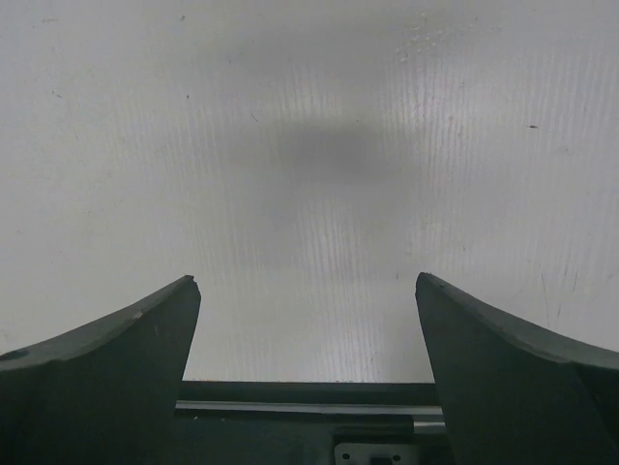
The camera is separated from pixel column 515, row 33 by 195 millimeters.
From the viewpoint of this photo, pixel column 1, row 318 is 308 millimeters away.
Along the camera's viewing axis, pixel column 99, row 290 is 285 millimeters out.
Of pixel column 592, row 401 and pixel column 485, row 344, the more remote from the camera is pixel column 485, row 344.
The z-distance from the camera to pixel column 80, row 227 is 269 millimeters.
